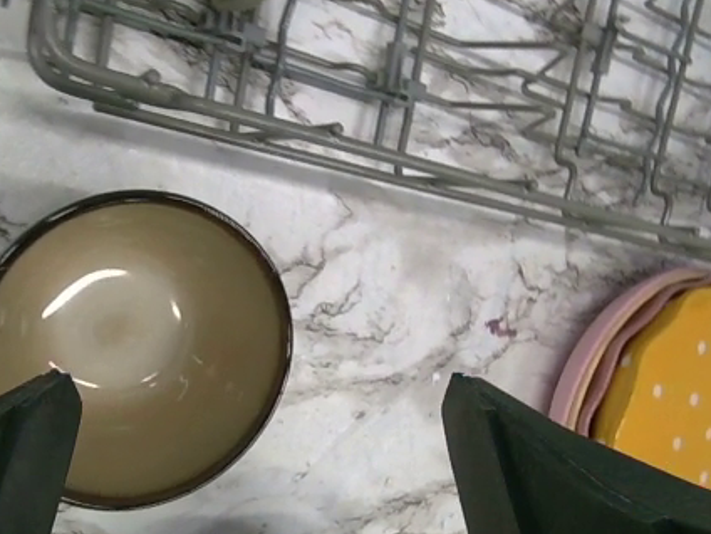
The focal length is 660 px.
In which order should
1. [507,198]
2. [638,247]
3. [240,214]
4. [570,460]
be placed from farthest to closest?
1. [638,247]
2. [507,198]
3. [240,214]
4. [570,460]

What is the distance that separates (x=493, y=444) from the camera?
0.396 feet

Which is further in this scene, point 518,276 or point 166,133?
point 518,276

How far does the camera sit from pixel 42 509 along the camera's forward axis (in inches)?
4.80

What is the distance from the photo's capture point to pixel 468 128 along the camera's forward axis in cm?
35.1

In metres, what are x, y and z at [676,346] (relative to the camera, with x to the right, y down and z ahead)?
(0.190, 0.048, 0.406)

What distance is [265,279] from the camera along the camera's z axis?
0.24m

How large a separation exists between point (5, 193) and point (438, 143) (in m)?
0.20

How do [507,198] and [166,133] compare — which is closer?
[166,133]

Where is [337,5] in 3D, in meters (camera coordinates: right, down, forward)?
(-0.008, -0.116, 0.301)

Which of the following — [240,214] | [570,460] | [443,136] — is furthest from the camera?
[443,136]

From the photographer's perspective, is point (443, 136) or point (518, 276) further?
point (518, 276)

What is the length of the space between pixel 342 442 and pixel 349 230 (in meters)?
0.11

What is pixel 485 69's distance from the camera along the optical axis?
1.145ft

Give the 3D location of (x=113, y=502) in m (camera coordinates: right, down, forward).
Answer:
(-0.085, 0.082, 0.218)

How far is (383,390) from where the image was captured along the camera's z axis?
0.35 meters

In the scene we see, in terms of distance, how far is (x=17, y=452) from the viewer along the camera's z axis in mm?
111

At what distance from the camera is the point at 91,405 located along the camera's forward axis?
25.3cm

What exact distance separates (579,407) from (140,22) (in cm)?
30.3

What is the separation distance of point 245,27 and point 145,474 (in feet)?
0.61

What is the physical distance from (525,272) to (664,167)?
0.13 meters

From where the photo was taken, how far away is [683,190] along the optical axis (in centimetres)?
45.6

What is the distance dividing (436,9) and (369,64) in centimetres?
4.7
